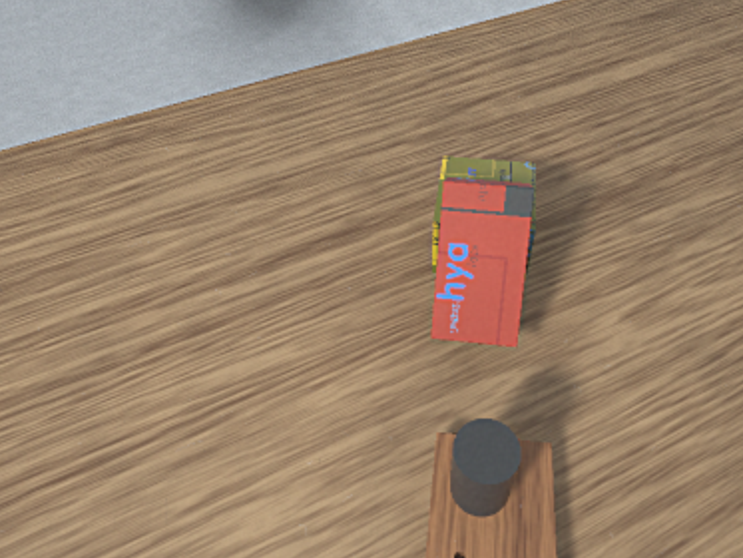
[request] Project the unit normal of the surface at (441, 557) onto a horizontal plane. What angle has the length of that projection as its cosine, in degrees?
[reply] 90°.
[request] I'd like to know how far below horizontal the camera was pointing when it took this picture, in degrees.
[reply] 51°.
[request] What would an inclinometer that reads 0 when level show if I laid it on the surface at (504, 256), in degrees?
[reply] 52°.
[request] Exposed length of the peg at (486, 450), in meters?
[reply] 0.042m.
